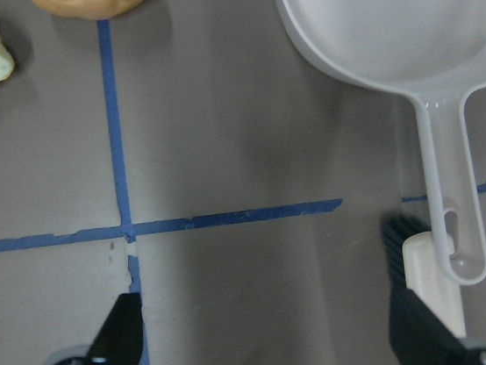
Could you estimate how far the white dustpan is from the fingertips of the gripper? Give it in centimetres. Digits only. 28.8
